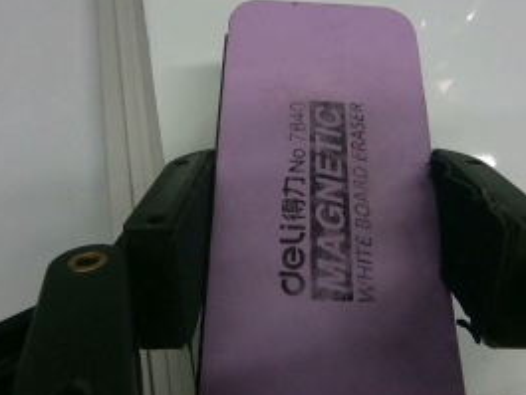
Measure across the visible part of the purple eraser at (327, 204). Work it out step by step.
True size ≈ 4.5 cm
Edge pixels: (215, 204), (435, 204)
Size in the image = 435 - 215 = 220 px
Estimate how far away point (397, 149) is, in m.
0.09
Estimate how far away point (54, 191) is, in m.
0.14
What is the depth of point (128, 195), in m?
0.13
